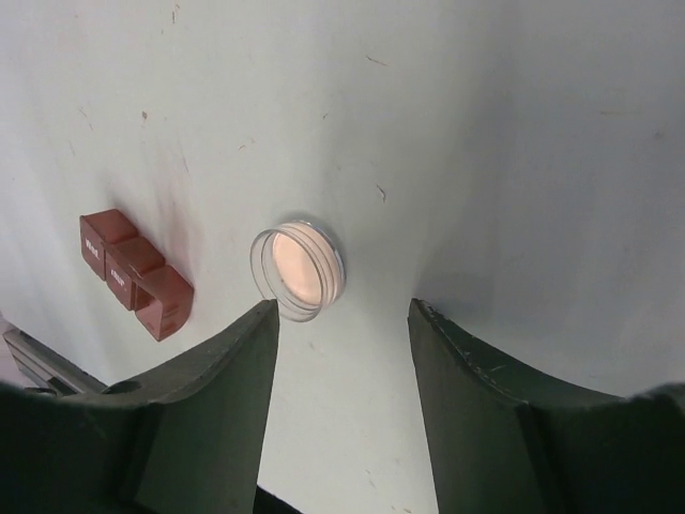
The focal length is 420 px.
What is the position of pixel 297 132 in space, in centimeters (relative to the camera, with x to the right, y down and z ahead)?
(-1.9, -4.8, 15.7)

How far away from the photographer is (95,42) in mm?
217

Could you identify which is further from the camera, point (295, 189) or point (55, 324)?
point (55, 324)

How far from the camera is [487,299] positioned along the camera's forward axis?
134 millimetres

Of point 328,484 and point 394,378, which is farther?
point 328,484

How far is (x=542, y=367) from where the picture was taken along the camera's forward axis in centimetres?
13.1

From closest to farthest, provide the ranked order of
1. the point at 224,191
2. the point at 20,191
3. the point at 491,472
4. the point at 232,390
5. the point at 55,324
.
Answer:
the point at 491,472
the point at 232,390
the point at 224,191
the point at 20,191
the point at 55,324

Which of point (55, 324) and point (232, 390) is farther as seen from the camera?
point (55, 324)

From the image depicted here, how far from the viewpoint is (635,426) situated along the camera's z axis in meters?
0.039

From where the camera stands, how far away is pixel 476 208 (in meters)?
0.125

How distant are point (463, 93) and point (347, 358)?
11.8 centimetres

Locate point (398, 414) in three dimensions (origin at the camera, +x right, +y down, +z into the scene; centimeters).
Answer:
(2.2, 6.6, 17.8)

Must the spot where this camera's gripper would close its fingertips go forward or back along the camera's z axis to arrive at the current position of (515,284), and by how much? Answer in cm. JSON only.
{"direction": "back", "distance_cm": 2.3}

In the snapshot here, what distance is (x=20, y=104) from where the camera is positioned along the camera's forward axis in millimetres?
305

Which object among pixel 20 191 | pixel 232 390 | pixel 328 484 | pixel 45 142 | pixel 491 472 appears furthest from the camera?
pixel 20 191

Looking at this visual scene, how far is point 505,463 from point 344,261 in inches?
4.33

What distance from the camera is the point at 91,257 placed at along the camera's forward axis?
0.264 meters

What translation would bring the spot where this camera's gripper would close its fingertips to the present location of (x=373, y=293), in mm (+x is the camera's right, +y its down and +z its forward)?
(11, -4, 13)

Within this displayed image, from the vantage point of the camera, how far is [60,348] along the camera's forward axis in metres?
0.496

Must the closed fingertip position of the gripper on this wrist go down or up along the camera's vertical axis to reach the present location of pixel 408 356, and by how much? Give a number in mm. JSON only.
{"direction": "down", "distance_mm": 21}

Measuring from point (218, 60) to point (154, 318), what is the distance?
150 mm

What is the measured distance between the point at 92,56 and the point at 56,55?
45 mm

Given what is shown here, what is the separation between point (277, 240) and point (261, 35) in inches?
3.15

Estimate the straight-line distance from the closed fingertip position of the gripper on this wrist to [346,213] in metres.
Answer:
0.035

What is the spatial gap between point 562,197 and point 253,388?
0.096 metres

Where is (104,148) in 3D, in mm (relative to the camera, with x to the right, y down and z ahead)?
(-148, -68, 252)

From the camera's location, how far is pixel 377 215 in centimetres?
14.8
